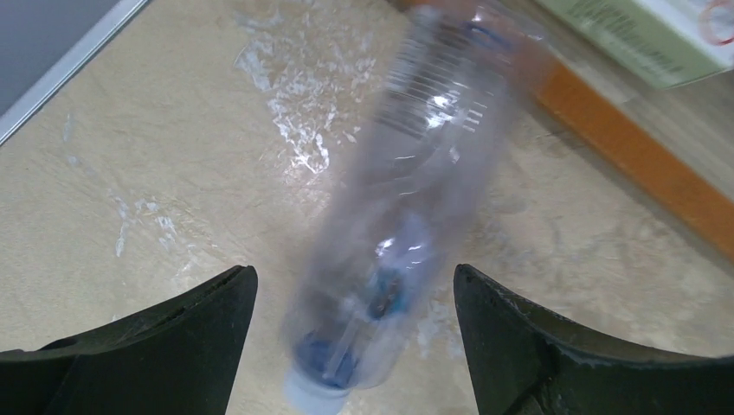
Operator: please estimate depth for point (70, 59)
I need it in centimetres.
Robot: 19.0 centimetres
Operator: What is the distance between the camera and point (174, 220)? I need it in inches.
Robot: 7.7 inches
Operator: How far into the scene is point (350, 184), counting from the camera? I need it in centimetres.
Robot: 19.7 centimetres
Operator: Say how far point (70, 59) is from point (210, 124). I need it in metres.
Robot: 0.079 metres
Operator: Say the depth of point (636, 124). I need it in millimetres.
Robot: 176 millimetres
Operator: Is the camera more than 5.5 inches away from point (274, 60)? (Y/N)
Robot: Y
